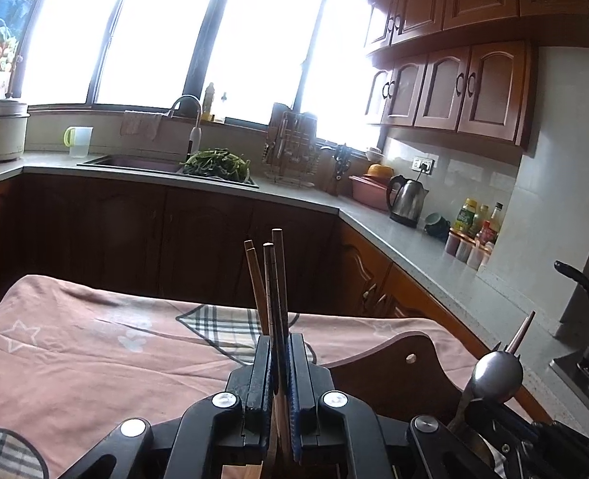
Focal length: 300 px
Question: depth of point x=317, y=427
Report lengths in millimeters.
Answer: 69 mm

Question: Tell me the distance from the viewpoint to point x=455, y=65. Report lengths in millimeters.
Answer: 975 mm

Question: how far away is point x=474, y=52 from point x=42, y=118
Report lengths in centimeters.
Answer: 227.9 cm

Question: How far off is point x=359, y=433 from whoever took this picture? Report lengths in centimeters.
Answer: 6.2 cm

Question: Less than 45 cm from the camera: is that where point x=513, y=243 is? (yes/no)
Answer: No

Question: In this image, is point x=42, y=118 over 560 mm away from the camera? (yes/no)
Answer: Yes

